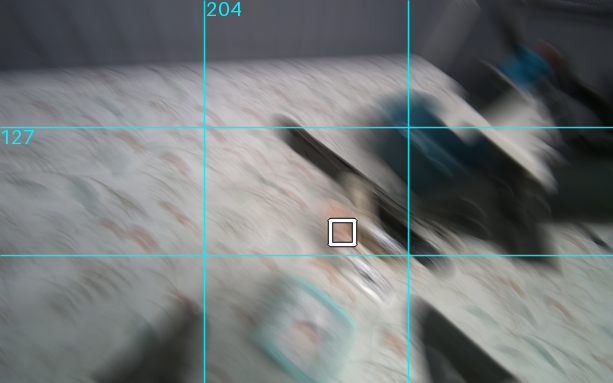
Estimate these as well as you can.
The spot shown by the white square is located 13.8 cm from the end effector's fingertips.
